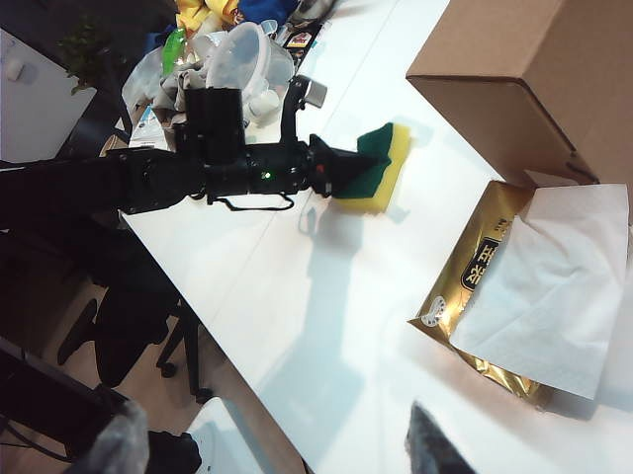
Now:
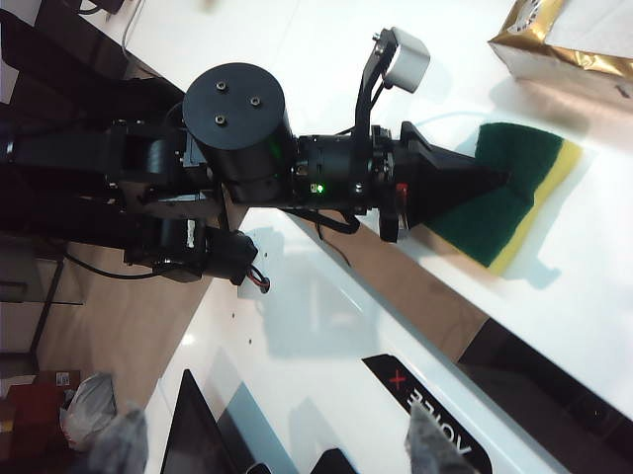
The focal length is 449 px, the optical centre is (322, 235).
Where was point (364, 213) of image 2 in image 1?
moved
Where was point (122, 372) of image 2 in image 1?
out of view
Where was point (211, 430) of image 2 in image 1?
out of view
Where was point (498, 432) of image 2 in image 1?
out of view
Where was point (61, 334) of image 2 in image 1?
out of view
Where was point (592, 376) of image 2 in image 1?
out of view
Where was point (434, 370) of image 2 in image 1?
out of view
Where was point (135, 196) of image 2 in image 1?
moved
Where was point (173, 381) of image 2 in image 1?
out of view
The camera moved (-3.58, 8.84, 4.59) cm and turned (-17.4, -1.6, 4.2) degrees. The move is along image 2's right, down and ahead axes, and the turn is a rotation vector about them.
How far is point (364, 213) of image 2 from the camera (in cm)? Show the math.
In image 1: it moved, so can't triangulate
Estimated depth ≈ 32.7 cm
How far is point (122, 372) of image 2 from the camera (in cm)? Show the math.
In image 1: out of view, so can't triangulate
Estimated depth ≈ 285.2 cm
